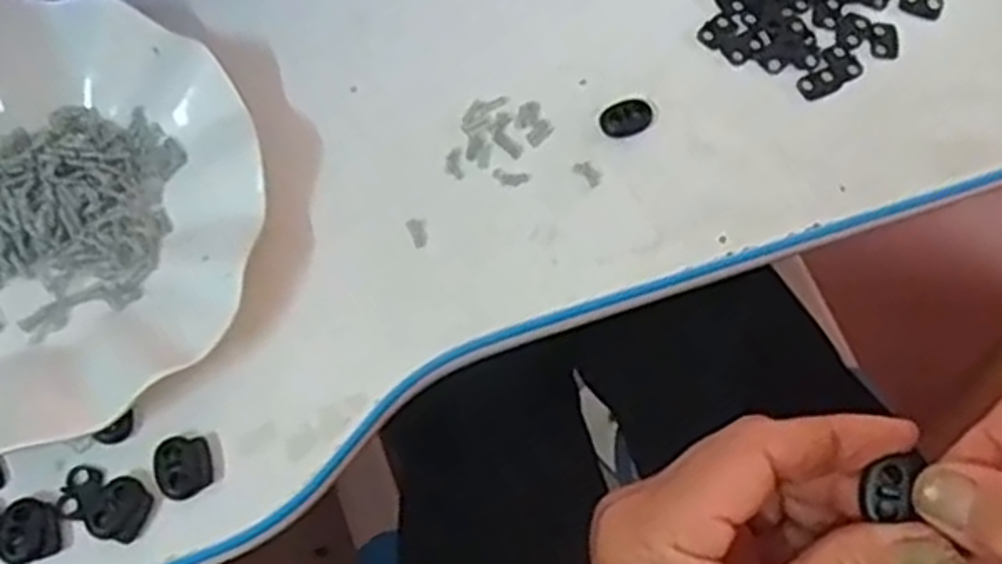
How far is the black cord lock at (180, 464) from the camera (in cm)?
33.9
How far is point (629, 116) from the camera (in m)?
0.40
